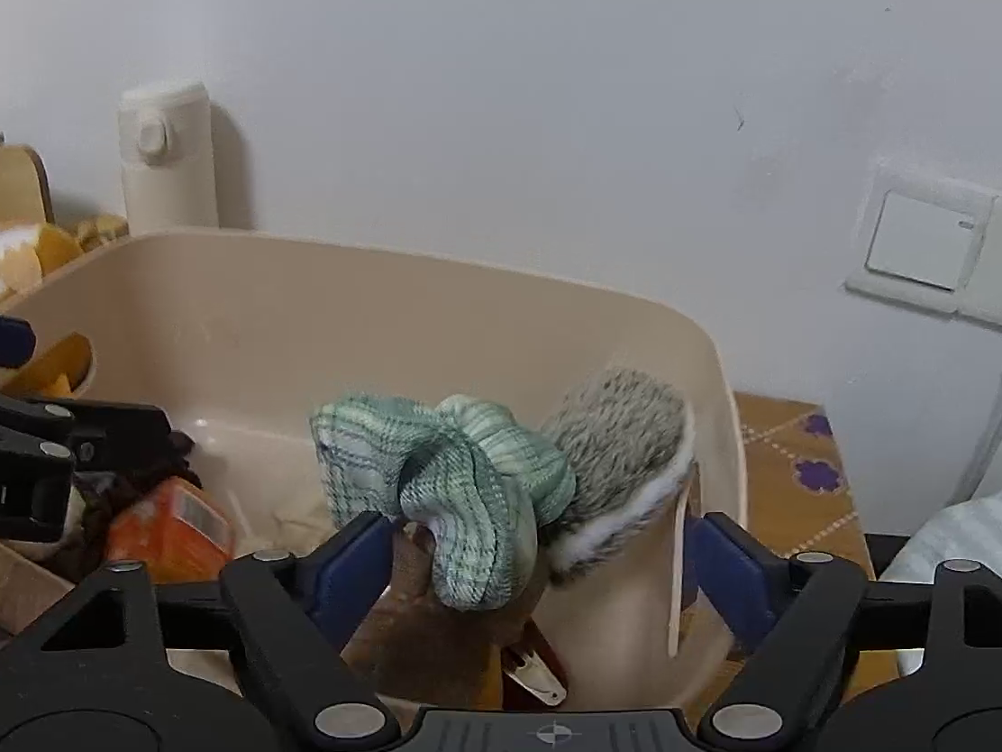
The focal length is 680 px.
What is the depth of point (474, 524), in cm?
16.0
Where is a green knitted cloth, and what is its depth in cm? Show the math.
Pixel: (459, 467)
Opposite edges: (333, 402), (535, 550)
Apparent size = sqrt((535 - 333)**2 + (550 - 402)**2) = 250 px
True size ~ 6.5 cm
Depth = focal length * true size / apparent size = 680 * 6.5 / 250 = 17.7 cm
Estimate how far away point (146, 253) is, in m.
0.296
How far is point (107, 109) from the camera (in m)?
0.403
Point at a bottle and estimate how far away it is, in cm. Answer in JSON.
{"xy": [168, 169], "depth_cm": 35.6}
